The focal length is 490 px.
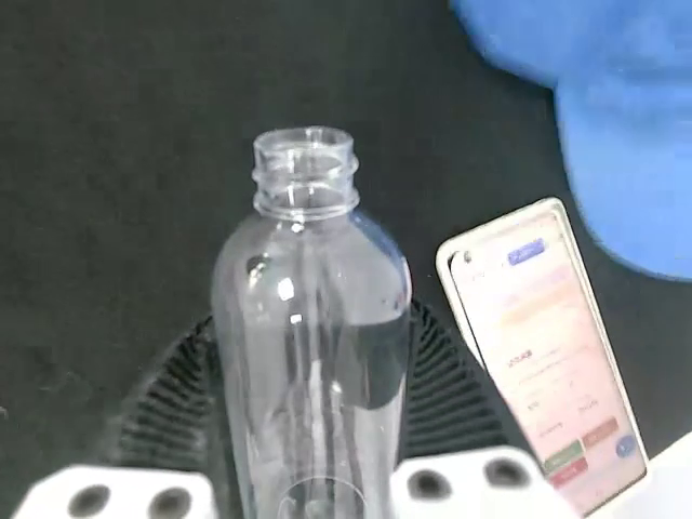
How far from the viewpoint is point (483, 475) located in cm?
7.8

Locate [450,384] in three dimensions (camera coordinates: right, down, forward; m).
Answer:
(0.023, 0.027, 0.101)

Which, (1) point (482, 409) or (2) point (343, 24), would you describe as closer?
(1) point (482, 409)

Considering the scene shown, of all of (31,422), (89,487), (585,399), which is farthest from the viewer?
(585,399)

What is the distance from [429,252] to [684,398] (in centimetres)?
17.3

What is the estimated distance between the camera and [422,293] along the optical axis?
0.752ft

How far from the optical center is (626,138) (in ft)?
0.80

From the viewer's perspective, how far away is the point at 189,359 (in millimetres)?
109

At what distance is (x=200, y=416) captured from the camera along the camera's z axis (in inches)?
3.77

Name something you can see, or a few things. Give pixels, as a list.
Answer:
- uncapped bottle (306,204)

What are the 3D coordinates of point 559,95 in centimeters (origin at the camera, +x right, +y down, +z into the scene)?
(11.1, -8.0, 24.9)

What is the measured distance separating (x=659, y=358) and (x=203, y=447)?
26.6 centimetres

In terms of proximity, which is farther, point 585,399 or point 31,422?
point 585,399

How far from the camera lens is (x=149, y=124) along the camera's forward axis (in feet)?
0.65

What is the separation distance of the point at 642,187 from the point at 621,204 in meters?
0.01

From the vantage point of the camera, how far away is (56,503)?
0.07m

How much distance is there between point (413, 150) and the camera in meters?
0.23

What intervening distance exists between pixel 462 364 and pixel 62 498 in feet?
0.25
